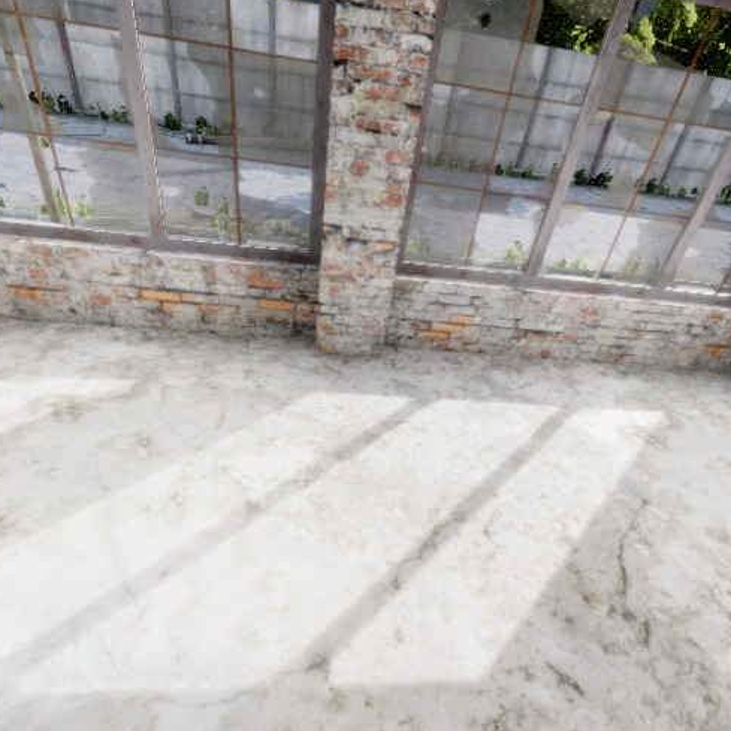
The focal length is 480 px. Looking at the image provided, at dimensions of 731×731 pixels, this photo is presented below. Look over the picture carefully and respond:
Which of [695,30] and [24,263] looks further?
[695,30]

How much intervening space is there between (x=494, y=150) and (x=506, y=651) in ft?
59.7

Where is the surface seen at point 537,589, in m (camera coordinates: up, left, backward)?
(-1.29, -0.99, -2.61)

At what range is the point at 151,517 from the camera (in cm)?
275

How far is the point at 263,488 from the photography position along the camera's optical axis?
3.02 metres

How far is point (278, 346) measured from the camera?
4.38 m

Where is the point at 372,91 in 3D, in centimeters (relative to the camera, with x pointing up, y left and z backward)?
(176, -6, -324)

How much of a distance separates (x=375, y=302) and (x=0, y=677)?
10.6 ft

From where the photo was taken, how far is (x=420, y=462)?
336 centimetres

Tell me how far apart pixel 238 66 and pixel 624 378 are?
16118 mm

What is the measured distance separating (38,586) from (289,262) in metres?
2.86

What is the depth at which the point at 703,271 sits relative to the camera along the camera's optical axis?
1146cm

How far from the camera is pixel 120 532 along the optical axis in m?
2.65

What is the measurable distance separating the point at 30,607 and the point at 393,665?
5.77ft

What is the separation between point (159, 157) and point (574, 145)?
12.5 meters

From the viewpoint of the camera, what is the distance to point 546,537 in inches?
115

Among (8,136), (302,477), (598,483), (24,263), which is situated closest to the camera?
(302,477)

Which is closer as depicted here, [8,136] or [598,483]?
[598,483]

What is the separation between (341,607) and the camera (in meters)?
2.42

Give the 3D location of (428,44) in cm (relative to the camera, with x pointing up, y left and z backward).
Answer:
(198, -40, -311)

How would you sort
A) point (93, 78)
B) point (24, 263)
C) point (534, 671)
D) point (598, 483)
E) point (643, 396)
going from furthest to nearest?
point (93, 78)
point (643, 396)
point (24, 263)
point (598, 483)
point (534, 671)

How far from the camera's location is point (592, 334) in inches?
182

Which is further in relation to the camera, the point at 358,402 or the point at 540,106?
the point at 540,106
